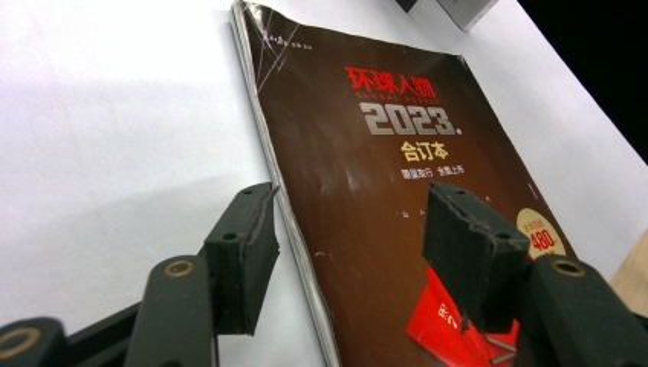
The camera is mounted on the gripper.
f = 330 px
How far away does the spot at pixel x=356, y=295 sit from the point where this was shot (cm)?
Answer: 14.3 centimetres
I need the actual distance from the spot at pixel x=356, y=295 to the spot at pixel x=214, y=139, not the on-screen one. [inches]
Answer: 3.7 inches
